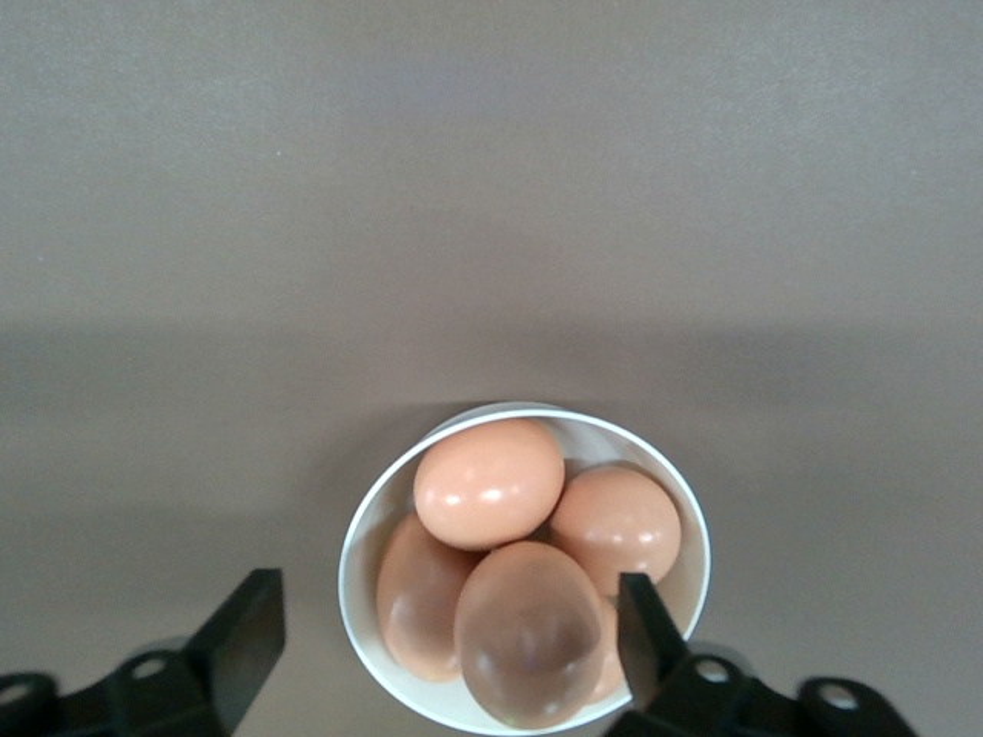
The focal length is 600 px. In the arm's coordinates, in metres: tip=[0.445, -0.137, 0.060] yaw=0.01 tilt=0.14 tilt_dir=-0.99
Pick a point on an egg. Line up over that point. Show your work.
Egg: pixel (489, 482)
Where the gripper would land: (454, 551)
Offset right in the image: about 0.011 m
Offset up in the image: about 0.022 m
Image right, in the arm's axes = (cos(yaw), sin(yaw)) = (cos(0.01), sin(0.01)) = (1.000, 0.010)
Image up, in the arm's axes = (-sin(yaw), cos(yaw)) = (-0.010, 1.000)
Move = offset right * image right + offset up * image up = 0.011 * (1.000, 0.010) + 0.022 * (-0.010, 1.000) = (0.011, 0.022) m
New position = tip + move = (0.445, -0.137) + (0.011, 0.022) = (0.456, -0.115) m
Length of the move = sqrt(0.011^2 + 0.022^2) = 0.025 m
Lined up before moving (within 0.02 m)? 0.025 >= 0.02, so no
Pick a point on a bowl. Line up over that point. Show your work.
Bowl: pixel (592, 441)
Where the gripper would land: (454, 551)
Offset right in the image: about 0.048 m
Offset up in the image: about 0.025 m
Image right, in the arm's axes = (cos(yaw), sin(yaw)) = (cos(0.01), sin(0.01)) = (1.000, 0.010)
Image up, in the arm's axes = (-sin(yaw), cos(yaw)) = (-0.010, 1.000)
Move = offset right * image right + offset up * image up = 0.048 * (1.000, 0.010) + 0.025 * (-0.010, 1.000) = (0.048, 0.025) m
New position = tip + move = (0.445, -0.137) + (0.048, 0.025) = (0.493, -0.112) m
Length of the move = sqrt(0.048^2 + 0.025^2) = 0.054 m
Lined up before moving (within 0.02 m)? 0.054 >= 0.02, so no
